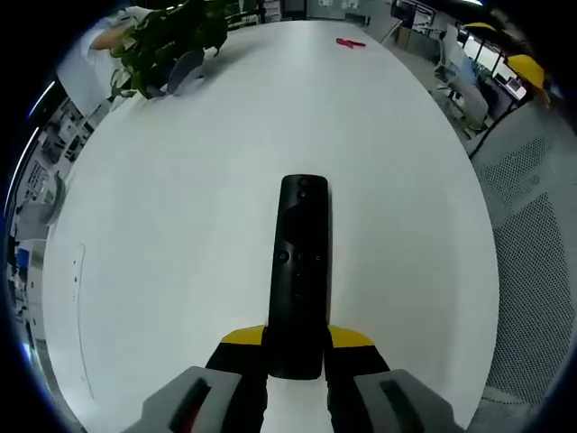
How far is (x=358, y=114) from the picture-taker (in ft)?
0.641

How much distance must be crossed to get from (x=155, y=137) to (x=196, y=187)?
16.9 cm

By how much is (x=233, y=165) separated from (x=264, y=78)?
0.668 feet

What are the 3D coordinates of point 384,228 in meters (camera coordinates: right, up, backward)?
(0.070, 0.002, -0.144)

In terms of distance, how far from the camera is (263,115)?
200 millimetres

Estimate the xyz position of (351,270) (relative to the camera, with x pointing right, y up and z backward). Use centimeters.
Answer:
(3.9, -2.8, -13.5)

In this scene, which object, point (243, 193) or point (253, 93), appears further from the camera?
point (253, 93)

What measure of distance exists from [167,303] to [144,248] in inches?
2.58

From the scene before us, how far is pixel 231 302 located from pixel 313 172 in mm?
129

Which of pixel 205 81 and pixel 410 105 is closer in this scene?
pixel 410 105

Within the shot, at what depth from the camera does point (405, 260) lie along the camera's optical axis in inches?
5.30

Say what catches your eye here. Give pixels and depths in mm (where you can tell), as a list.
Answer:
- potted plant (167,41)
- black remote control (301,271): 115 mm
- white worktop (179,225): 154 mm

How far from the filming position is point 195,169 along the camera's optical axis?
177 millimetres

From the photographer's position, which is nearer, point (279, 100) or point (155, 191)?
point (155, 191)

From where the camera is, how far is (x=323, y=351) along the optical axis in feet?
0.316

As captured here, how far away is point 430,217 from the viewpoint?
145 millimetres

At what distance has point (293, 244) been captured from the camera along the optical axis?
12.0 centimetres

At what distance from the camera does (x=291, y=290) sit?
0.366ft
